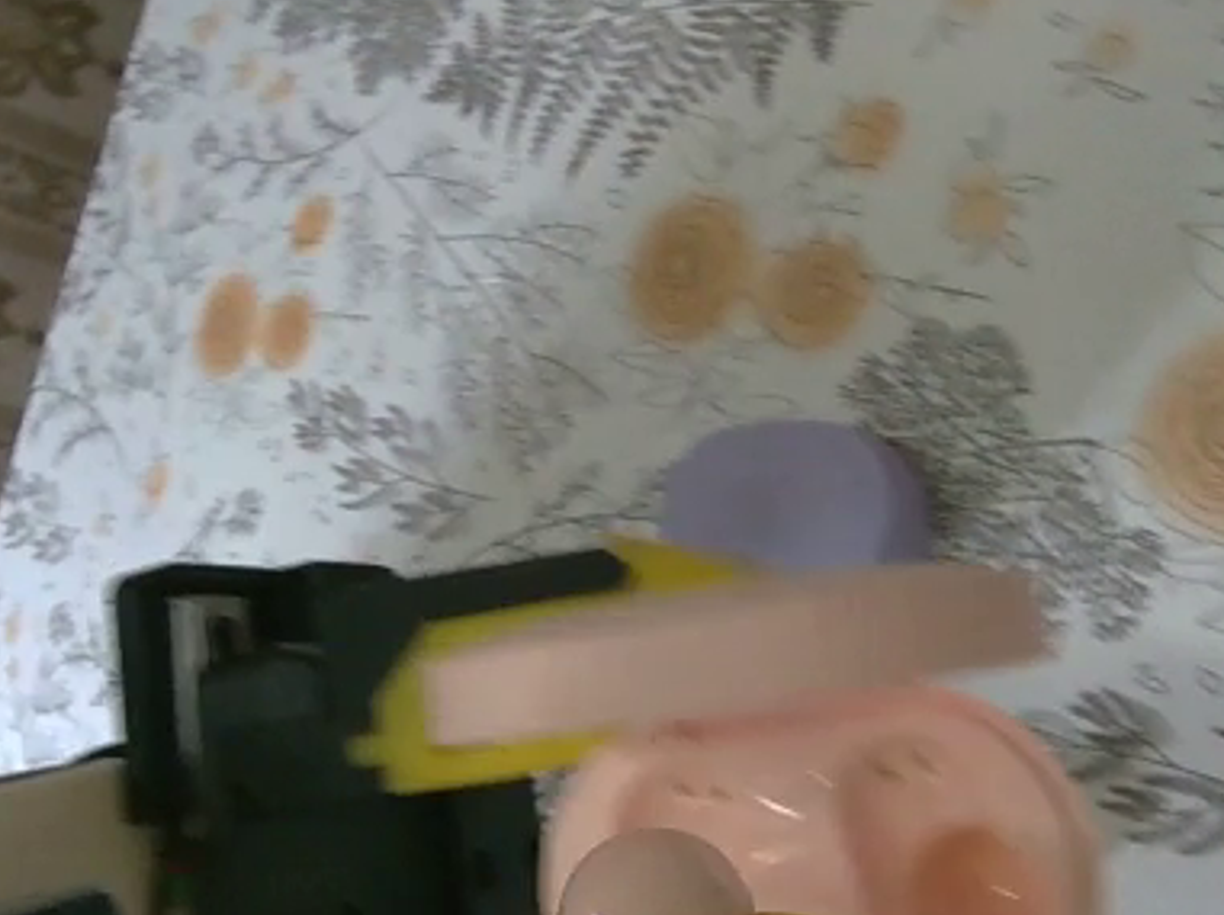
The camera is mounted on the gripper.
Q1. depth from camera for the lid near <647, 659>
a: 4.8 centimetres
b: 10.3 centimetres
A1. b

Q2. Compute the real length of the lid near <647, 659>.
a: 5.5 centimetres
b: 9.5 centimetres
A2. a

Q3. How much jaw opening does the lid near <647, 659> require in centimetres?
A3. 1.0 centimetres.

